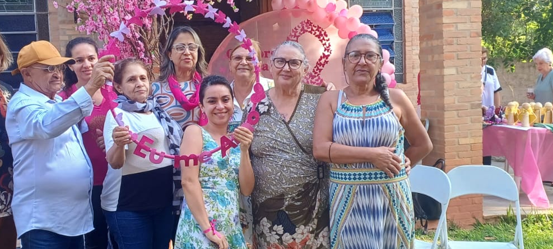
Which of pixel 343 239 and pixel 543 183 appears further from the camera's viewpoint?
pixel 543 183

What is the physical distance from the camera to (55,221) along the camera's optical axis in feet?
8.80

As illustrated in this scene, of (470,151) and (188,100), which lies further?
(470,151)

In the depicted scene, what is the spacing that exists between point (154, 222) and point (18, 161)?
78cm

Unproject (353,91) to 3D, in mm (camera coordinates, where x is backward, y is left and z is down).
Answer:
(-2948, -397, -173)

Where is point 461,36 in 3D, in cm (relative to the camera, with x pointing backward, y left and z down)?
(-571, -183, -87)

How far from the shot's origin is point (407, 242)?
289cm

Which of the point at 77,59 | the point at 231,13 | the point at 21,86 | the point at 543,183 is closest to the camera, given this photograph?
the point at 21,86

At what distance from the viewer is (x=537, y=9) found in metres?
11.8

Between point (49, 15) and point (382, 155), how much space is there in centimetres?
652

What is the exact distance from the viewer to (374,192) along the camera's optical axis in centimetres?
285

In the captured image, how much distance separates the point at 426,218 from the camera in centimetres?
573

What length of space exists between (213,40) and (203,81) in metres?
9.15

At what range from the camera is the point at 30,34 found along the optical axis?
781 cm

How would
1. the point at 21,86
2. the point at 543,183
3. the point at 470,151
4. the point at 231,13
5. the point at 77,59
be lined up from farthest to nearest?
the point at 231,13, the point at 543,183, the point at 470,151, the point at 77,59, the point at 21,86

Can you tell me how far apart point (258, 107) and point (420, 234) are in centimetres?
324

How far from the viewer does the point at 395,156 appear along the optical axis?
2789 mm

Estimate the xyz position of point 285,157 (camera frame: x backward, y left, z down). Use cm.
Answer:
(-290, -4, 17)

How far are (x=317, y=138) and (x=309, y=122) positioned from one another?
0.12 meters

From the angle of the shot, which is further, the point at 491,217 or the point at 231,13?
the point at 231,13

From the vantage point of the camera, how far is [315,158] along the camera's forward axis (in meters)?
2.94

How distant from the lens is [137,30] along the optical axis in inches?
166

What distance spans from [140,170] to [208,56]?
9047 mm
